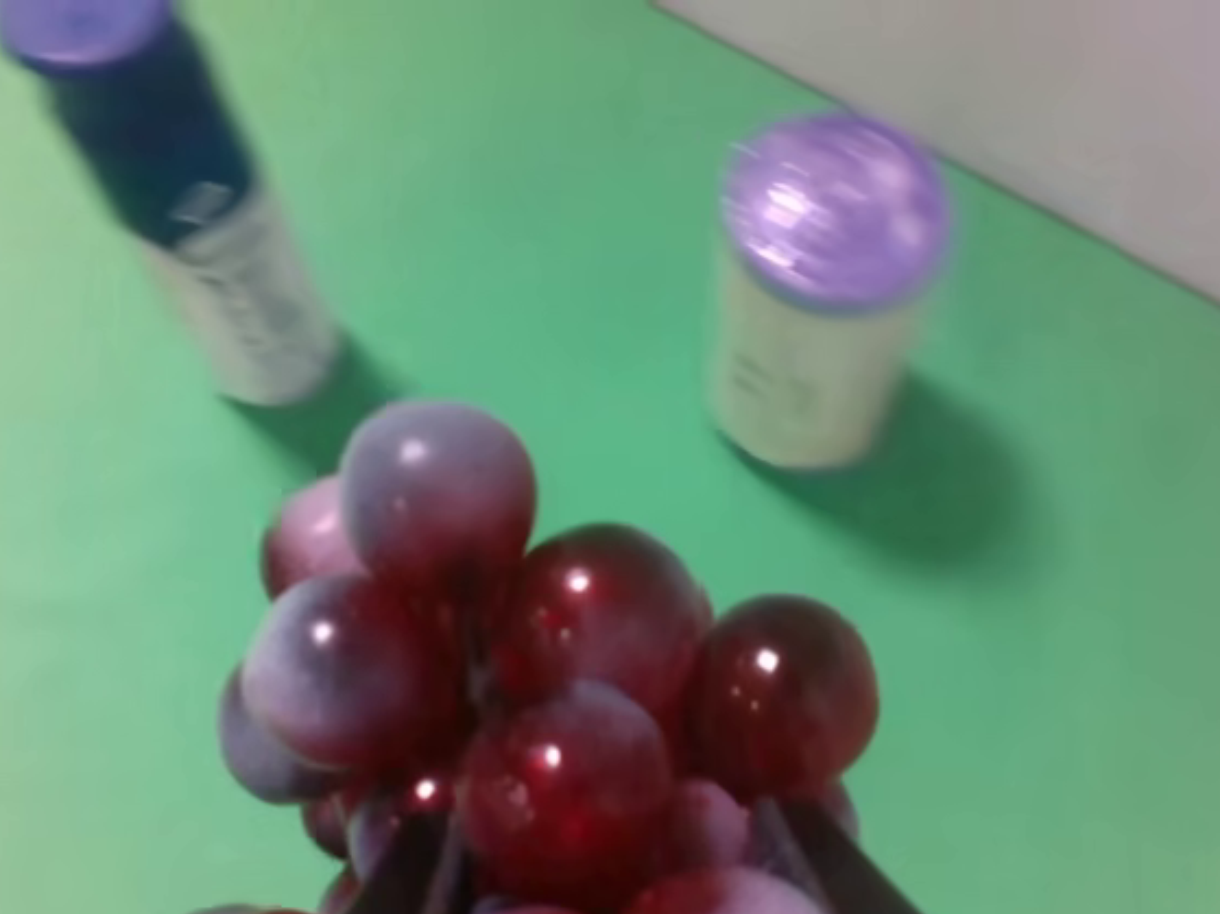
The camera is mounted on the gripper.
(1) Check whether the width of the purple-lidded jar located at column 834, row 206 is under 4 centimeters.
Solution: Nope
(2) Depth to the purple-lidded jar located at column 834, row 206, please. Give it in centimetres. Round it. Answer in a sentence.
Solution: From the lens, the purple-lidded jar located at column 834, row 206 is about 36 centimeters away.
